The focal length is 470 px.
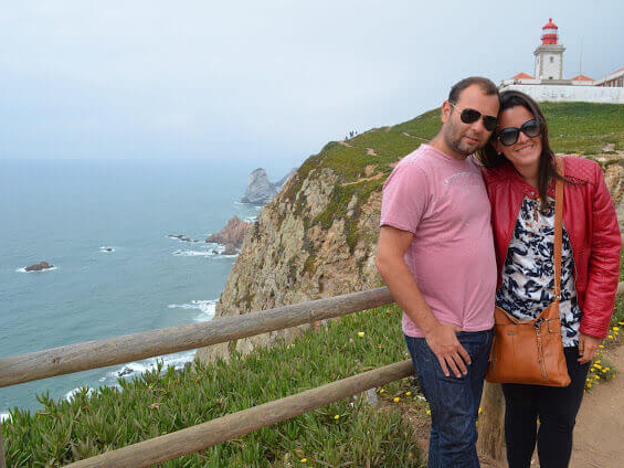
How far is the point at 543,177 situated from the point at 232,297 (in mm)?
26992

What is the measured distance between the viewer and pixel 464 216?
2.15 metres

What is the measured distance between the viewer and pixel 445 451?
7.77 ft

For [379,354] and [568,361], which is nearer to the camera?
[568,361]

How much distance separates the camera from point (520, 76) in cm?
5638

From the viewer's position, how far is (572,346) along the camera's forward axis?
2421 mm

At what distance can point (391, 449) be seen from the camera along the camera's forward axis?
3.25m

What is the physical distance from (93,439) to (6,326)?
5581 cm

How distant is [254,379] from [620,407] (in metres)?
3.46

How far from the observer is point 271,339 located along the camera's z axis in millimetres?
15547

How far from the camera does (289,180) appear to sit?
30754mm

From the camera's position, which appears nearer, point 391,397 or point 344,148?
point 391,397

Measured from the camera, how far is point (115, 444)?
11.5 feet

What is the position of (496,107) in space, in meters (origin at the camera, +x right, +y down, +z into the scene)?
(0.88, -0.60, 2.22)

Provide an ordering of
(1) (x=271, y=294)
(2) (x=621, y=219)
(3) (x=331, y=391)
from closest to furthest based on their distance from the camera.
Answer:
(3) (x=331, y=391), (2) (x=621, y=219), (1) (x=271, y=294)

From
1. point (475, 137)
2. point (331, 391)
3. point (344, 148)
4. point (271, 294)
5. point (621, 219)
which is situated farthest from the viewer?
point (344, 148)

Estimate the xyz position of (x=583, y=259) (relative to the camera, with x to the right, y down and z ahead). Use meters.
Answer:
(1.40, 0.13, 2.38)

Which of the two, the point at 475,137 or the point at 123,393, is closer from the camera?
the point at 475,137

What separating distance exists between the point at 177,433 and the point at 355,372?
2.74 meters

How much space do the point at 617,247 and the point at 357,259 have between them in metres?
14.8

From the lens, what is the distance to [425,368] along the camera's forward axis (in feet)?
7.55

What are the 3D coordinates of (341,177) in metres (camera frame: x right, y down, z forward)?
(1.52, -2.88, 23.82)

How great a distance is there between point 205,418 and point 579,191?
323cm
